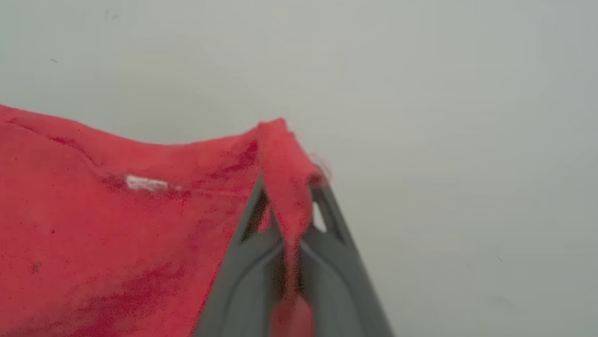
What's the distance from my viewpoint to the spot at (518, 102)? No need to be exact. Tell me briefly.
Somewhere near 16 inches.
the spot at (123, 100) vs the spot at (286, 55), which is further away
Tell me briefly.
Probably the spot at (123, 100).
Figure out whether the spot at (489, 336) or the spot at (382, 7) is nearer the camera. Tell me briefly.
The spot at (382, 7) is the nearer one.
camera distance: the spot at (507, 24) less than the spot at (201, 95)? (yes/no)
Yes.
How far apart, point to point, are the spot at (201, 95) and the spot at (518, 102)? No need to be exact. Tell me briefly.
The distance is about 14 inches.
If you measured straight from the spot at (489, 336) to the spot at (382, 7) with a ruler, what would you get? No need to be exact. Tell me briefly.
Just about 16 inches.
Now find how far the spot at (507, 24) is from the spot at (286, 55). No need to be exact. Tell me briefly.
About 9 inches apart.
